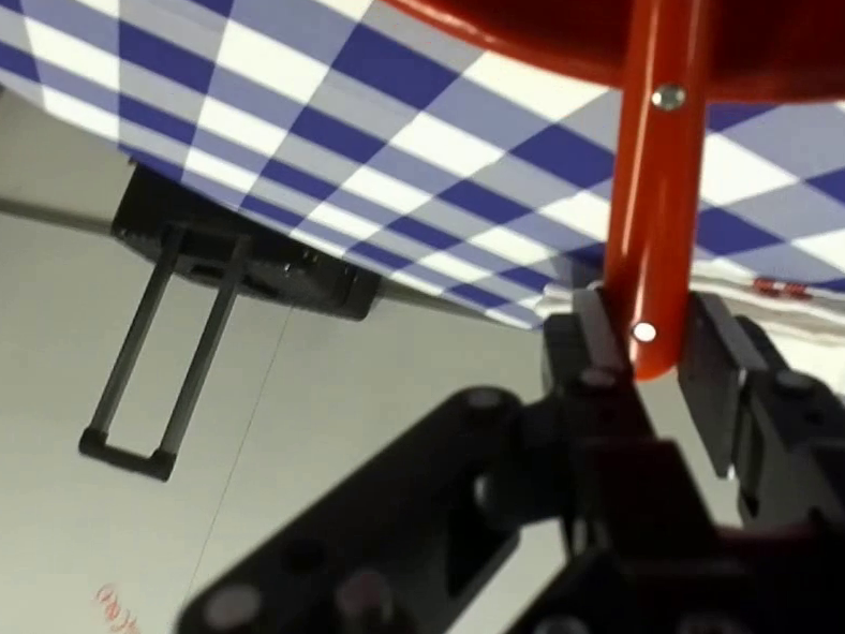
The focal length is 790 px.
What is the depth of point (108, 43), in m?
0.34
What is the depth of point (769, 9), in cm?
15.9
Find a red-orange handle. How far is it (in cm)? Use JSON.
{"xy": [660, 160], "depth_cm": 14.8}
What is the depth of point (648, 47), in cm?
14.3
